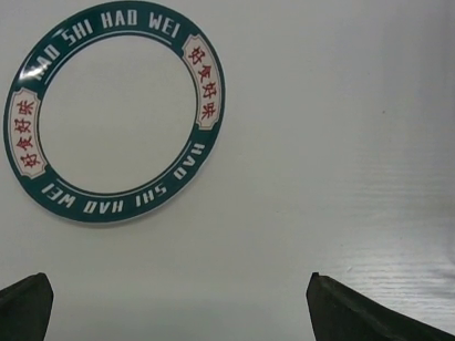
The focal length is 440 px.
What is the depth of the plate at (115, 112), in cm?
34.9
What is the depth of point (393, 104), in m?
0.299
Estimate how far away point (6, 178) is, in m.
0.359
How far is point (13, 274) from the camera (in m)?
0.342
